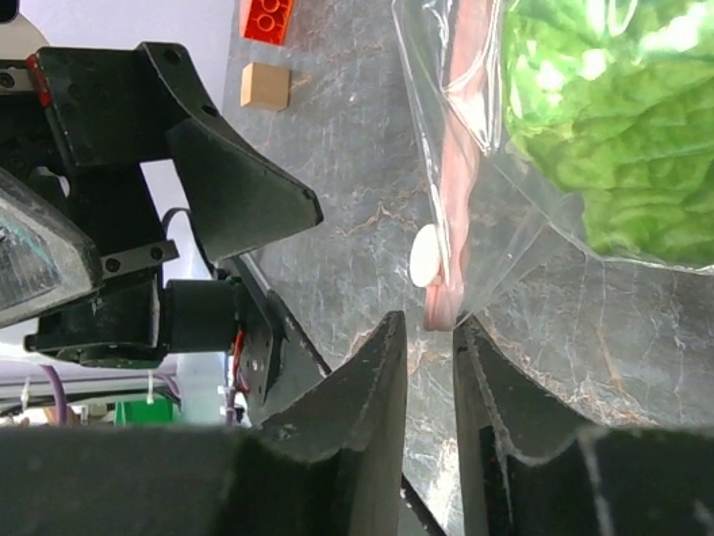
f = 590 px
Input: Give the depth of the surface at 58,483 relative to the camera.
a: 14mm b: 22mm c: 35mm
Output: c
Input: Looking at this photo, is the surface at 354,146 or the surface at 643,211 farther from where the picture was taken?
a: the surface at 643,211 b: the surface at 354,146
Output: b
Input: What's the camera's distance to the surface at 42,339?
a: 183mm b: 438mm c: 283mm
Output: b
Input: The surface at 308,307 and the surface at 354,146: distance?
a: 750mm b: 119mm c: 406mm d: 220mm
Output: b
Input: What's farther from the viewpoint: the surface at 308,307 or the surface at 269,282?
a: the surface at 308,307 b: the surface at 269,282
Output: b
